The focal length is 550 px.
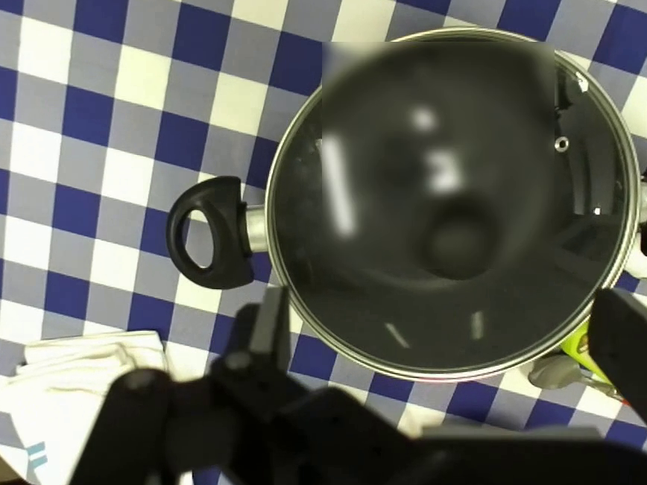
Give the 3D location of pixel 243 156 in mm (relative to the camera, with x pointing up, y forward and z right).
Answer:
(74, 472, -69)

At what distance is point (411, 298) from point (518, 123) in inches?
5.83

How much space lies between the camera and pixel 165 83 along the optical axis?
1.495ft

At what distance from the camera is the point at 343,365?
21.21 inches

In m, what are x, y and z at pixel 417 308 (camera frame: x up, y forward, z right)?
(-0.051, 0.417, 0.072)

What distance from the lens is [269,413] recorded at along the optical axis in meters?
0.099

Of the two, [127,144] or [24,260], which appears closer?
[127,144]

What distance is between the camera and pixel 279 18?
0.433m

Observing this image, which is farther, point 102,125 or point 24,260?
point 24,260

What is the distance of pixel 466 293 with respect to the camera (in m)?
0.416

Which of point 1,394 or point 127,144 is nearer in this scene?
point 127,144

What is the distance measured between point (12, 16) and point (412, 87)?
33.3 cm

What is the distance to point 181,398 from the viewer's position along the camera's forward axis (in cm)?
10.7

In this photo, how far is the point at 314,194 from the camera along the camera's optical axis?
0.379 meters

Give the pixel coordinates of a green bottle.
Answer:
(578, 346)

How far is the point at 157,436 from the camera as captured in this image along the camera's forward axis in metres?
0.092

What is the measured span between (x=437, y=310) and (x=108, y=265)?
12.06 inches

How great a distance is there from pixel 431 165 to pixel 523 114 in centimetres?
6.8
